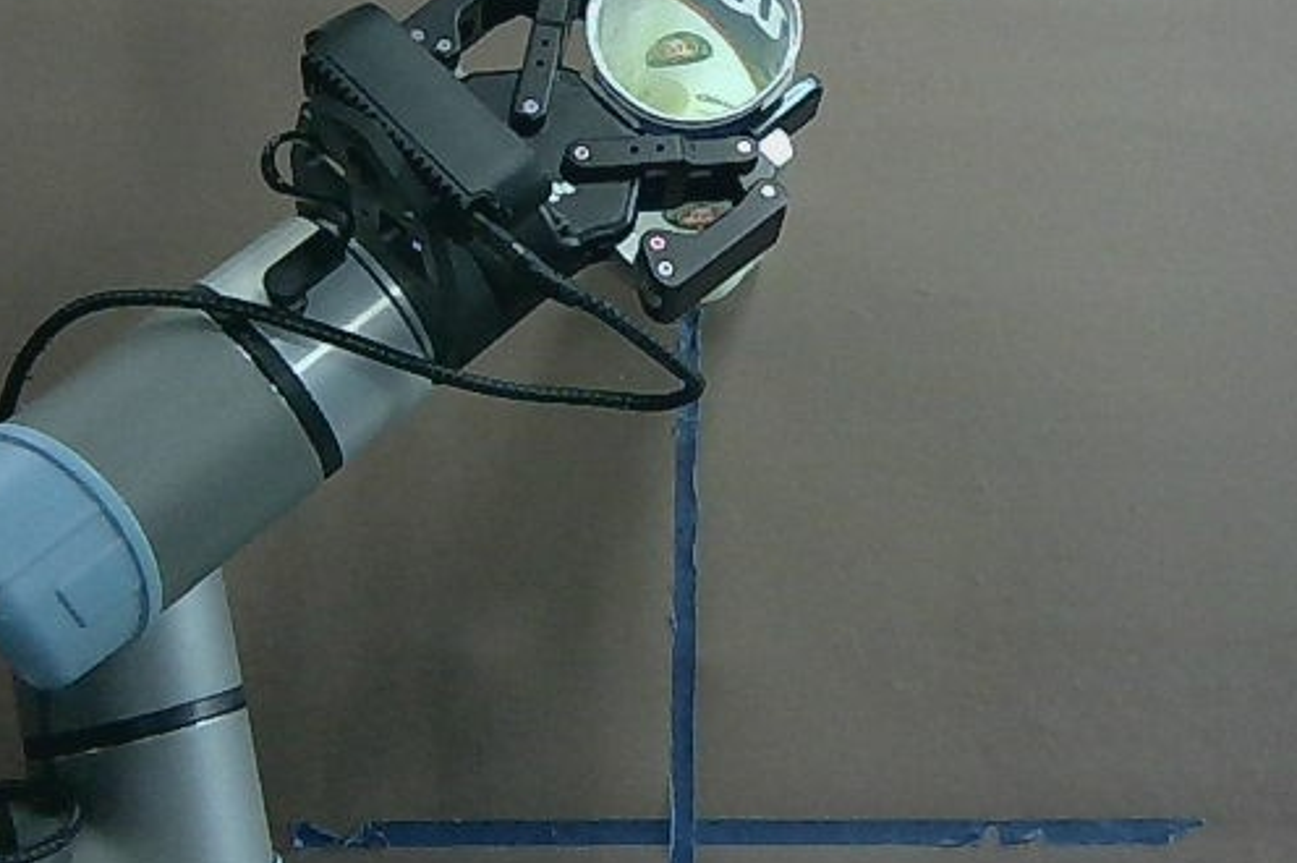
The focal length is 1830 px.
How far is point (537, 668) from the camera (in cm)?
78.1
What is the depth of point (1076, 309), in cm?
83.7
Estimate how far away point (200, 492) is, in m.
0.54
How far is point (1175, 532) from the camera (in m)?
0.80
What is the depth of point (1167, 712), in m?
0.78
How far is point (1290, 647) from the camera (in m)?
0.79
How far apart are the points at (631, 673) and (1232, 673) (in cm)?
25.8
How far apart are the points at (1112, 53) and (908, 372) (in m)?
0.19
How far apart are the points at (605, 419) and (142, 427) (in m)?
0.30
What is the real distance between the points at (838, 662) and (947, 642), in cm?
4.8
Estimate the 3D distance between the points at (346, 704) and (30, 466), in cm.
28.4
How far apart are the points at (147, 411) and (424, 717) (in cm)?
28.1
